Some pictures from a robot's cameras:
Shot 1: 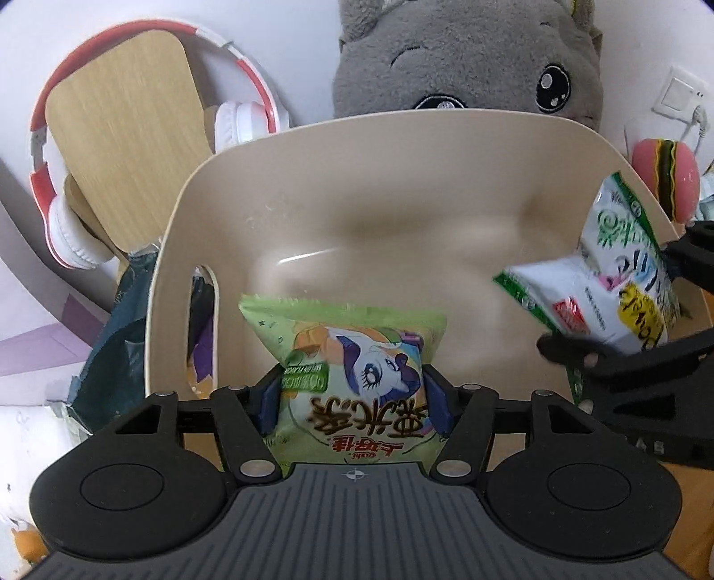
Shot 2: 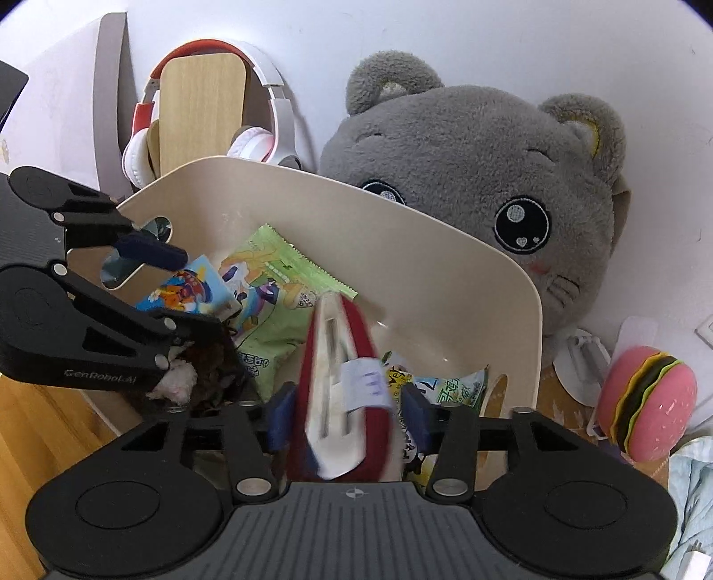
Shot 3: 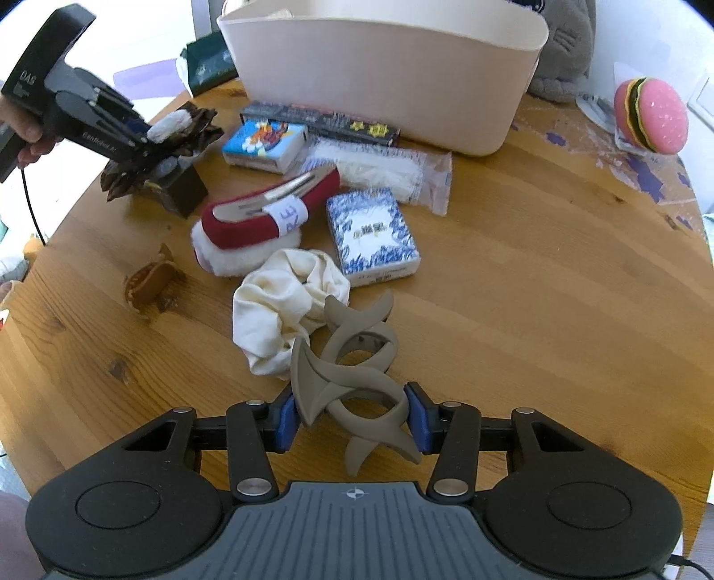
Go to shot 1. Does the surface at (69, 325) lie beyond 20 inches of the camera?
no
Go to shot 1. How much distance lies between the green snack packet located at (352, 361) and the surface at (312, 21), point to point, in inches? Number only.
8.0
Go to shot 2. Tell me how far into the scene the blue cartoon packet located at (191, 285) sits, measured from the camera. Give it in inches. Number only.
7.8
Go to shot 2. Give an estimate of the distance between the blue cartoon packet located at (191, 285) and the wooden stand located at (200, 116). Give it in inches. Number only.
7.3
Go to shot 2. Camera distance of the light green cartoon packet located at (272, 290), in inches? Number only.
8.6
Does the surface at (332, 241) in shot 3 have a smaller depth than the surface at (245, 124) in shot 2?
yes
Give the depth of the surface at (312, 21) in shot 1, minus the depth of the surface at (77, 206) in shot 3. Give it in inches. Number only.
-4.2
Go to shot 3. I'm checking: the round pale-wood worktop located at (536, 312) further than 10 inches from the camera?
no
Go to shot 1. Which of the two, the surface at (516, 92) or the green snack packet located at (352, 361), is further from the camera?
surface at (516, 92)
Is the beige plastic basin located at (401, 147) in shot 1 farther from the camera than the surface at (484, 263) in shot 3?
no
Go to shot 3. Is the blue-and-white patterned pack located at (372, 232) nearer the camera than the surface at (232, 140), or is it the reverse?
blue-and-white patterned pack located at (372, 232)
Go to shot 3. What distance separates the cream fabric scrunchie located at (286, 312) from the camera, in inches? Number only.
6.6
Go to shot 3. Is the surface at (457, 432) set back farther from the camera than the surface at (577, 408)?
no
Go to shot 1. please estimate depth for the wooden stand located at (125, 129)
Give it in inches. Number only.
6.2
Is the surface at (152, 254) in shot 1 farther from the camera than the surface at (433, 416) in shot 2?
yes
